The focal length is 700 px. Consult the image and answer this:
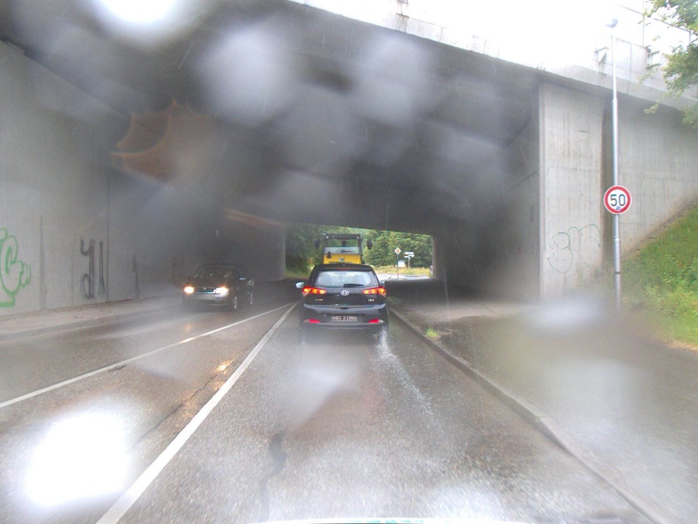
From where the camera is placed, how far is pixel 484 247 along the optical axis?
34.4 metres

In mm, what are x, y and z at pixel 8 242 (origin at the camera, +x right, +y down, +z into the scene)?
(-8380, -456, 17498)

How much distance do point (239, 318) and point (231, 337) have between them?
4.85 meters

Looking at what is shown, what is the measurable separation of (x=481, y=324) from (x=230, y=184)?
28.8 m

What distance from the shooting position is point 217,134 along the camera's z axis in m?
30.4

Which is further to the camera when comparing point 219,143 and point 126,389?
point 219,143

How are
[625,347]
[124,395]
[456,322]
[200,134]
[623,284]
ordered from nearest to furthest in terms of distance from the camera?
[124,395] → [625,347] → [456,322] → [623,284] → [200,134]

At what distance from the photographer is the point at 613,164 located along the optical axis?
2286 centimetres

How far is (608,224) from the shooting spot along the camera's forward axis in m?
22.6

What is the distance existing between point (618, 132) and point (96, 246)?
56.9 feet

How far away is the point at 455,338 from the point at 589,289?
9.36 m

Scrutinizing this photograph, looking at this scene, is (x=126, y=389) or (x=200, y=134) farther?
(x=200, y=134)

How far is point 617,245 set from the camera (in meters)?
22.9

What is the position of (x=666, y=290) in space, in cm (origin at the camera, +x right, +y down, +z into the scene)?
(860, 72, 1892)

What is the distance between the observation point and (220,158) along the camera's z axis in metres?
36.6

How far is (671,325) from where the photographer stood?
1249 cm

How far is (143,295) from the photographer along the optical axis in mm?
26905

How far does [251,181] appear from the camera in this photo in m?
44.0

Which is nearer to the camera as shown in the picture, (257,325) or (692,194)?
(257,325)

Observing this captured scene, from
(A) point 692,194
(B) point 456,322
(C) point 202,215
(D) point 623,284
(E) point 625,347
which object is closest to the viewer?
(E) point 625,347

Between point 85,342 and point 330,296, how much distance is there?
15.1 ft

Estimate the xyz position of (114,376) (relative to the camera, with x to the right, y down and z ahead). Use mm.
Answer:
(-3095, 1442, 9374)

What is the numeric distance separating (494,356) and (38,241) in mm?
13674
